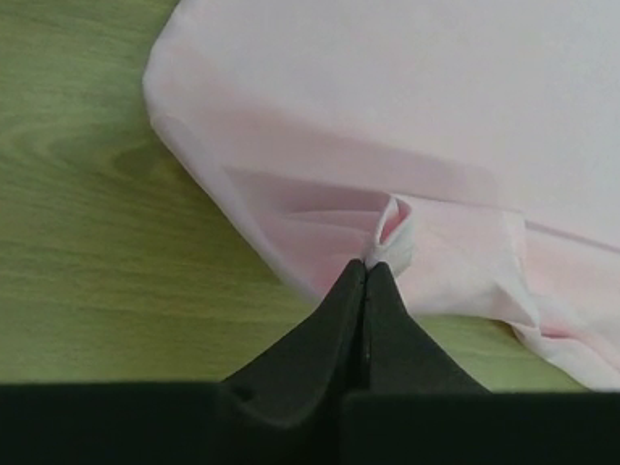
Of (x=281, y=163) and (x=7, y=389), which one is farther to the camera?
(x=281, y=163)

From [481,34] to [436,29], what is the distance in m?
0.023

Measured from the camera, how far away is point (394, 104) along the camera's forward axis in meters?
0.261

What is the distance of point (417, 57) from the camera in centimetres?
27.2

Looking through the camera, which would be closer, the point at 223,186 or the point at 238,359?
the point at 223,186

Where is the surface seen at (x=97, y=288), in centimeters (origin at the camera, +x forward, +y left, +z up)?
(25.4, 8.0, -2.1)

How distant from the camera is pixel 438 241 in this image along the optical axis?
24.8 cm

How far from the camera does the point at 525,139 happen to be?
29.1 cm

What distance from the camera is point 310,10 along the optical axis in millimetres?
258

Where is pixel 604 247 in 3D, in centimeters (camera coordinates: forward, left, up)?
(31.0, -15.1, -0.8)

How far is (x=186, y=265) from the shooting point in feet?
0.855

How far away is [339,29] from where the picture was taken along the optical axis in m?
0.262

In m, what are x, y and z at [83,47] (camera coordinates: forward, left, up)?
(0.241, 0.083, 0.068)

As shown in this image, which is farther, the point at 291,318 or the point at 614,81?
the point at 614,81

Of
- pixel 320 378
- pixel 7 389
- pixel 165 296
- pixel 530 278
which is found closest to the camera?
pixel 7 389

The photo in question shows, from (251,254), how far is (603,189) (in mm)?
179

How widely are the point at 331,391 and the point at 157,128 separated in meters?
0.189

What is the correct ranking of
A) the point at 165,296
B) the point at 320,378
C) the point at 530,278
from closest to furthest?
the point at 320,378 → the point at 165,296 → the point at 530,278

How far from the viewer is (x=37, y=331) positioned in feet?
0.824

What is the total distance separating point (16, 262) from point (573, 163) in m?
0.247

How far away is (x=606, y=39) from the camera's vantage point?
0.295 metres

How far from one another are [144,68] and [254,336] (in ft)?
0.379

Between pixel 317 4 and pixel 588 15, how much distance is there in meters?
0.138
